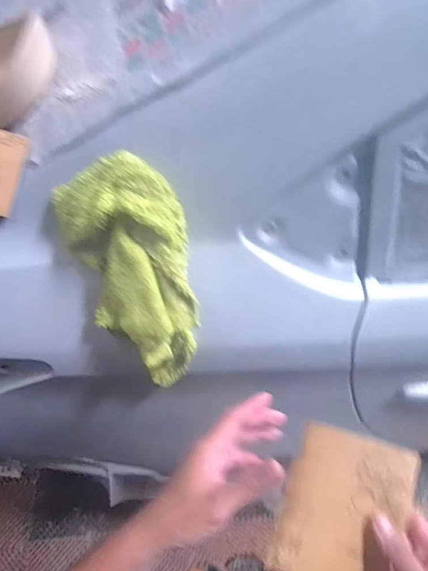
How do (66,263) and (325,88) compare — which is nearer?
(325,88)

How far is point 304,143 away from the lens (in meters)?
0.434

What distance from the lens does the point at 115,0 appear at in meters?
0.538

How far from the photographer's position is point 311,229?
18.72 inches

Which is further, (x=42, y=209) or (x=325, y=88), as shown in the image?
(x=42, y=209)

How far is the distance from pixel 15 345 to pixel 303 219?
42.2 cm

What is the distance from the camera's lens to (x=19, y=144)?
0.515m

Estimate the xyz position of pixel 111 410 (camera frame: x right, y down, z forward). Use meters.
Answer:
(-0.160, 0.197, 0.610)

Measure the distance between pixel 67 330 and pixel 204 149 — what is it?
0.940ft

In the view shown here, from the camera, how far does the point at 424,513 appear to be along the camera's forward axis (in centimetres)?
117.1

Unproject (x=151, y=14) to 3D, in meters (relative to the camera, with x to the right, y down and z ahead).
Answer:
(-0.074, -0.322, 0.489)

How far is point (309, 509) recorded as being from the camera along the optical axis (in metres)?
0.362

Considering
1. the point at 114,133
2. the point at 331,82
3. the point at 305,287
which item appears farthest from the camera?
the point at 305,287

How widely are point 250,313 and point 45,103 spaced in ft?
1.270

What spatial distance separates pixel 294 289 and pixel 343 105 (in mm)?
217

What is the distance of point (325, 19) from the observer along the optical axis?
39.1 centimetres

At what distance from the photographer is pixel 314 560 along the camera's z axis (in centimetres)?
34.4

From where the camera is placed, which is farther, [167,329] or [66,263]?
[66,263]

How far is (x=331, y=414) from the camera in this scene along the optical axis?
0.611 meters

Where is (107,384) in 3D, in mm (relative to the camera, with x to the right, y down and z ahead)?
(-152, 143, 560)

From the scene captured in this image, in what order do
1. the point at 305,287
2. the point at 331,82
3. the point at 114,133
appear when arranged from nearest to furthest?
the point at 331,82
the point at 114,133
the point at 305,287

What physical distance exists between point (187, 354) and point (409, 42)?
15.85 inches

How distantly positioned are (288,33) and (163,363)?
383 mm
